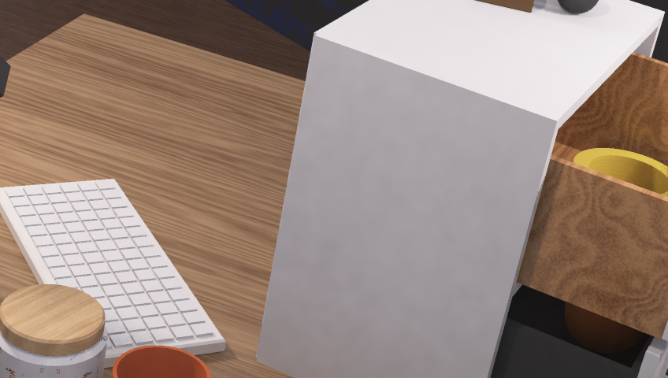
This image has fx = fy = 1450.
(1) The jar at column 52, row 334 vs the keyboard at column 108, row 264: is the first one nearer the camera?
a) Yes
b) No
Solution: a
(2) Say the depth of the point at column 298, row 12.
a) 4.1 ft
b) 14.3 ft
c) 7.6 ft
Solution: b
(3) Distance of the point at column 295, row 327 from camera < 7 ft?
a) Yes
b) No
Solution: a
